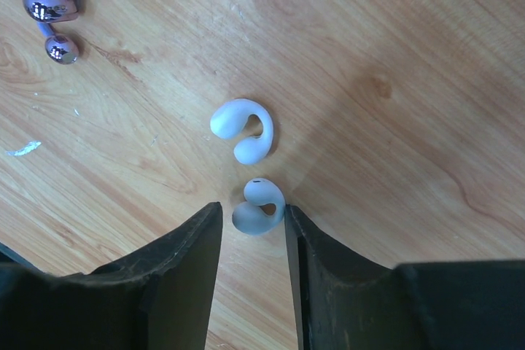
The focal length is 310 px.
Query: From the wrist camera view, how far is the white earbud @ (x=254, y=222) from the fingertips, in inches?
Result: 0.2 inches.
